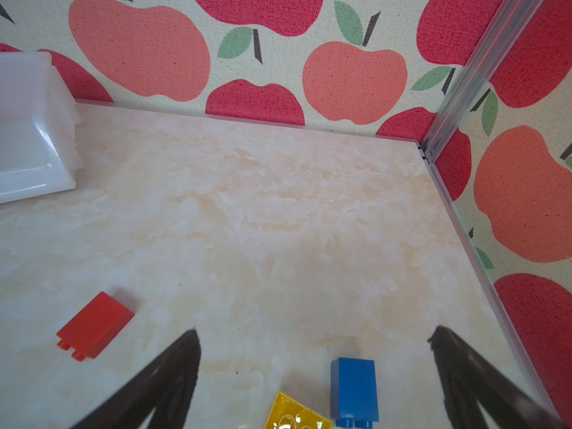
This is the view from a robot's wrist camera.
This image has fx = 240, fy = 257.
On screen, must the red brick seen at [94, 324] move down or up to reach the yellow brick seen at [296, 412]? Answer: Down.
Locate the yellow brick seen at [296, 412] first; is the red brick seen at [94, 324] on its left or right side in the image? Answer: Left.
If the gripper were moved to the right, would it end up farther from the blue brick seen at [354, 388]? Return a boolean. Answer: False
